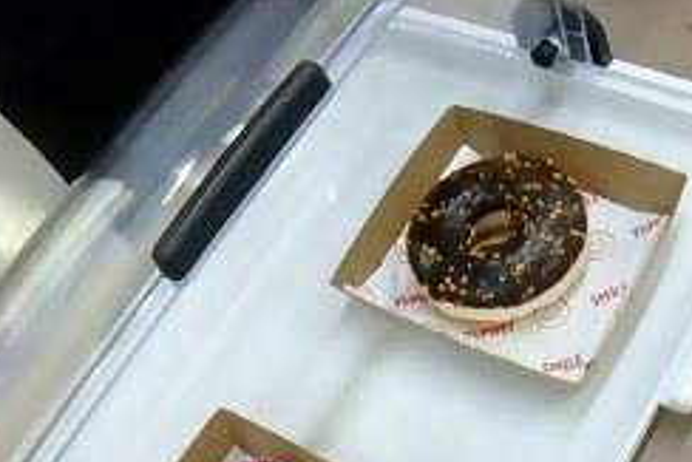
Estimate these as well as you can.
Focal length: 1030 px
Camera distance of the chocolate donut at (497,236)? In millimetres, please.
=> approx. 512 mm
Any idea how wide the chocolate donut at (497,236) is? In millimetres, please.
=> approx. 92 mm
